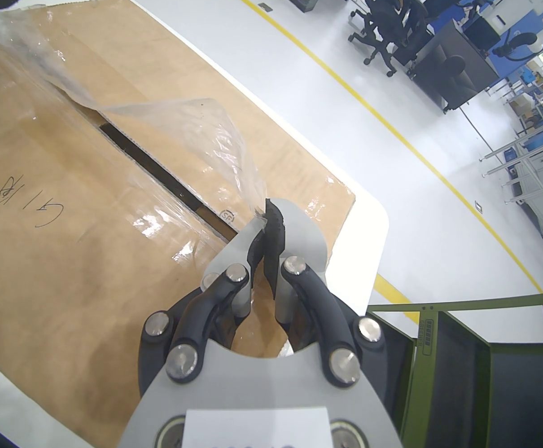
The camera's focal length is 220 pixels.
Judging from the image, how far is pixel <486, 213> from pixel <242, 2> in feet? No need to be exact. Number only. 10
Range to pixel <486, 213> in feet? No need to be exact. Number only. 7
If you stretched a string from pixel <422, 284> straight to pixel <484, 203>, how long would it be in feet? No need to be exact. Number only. 6
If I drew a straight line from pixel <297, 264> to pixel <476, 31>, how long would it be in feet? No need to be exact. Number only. 12
